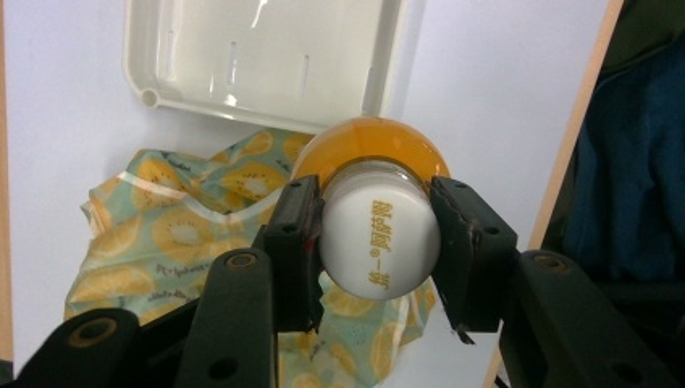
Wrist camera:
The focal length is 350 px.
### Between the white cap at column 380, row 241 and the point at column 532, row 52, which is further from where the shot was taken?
The point at column 532, row 52.

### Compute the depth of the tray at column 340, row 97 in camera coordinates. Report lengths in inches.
11.8 inches.

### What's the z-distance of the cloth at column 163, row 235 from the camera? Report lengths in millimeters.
250 millimeters.

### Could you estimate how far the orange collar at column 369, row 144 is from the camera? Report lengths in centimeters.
12.0 centimeters.

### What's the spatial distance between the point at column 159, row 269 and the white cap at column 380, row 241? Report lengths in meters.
0.224 meters.

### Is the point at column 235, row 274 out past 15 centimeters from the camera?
No.

